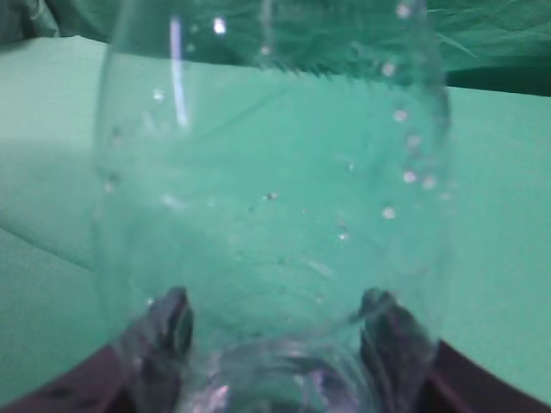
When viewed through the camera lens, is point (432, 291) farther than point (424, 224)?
No

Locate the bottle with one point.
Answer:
(275, 172)

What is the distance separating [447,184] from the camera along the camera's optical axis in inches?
10.46

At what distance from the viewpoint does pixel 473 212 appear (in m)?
0.24

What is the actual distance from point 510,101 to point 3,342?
395mm

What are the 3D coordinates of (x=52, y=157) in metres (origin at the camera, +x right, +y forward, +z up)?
(-0.187, 0.354, 0.028)

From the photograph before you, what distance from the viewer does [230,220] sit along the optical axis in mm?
260

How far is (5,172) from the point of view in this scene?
1.102 ft

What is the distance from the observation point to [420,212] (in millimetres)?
245

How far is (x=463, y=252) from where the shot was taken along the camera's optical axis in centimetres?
21.2

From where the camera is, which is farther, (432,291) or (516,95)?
(516,95)

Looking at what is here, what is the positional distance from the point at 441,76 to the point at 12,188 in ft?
1.28

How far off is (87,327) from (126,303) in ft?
0.06

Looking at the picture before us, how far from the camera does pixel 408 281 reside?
201 millimetres

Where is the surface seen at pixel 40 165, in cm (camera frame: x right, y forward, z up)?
(-19.1, 34.2, 2.1)

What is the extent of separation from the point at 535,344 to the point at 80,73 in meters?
0.54

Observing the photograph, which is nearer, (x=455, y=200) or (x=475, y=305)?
(x=475, y=305)

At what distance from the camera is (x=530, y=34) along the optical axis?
1.221 feet
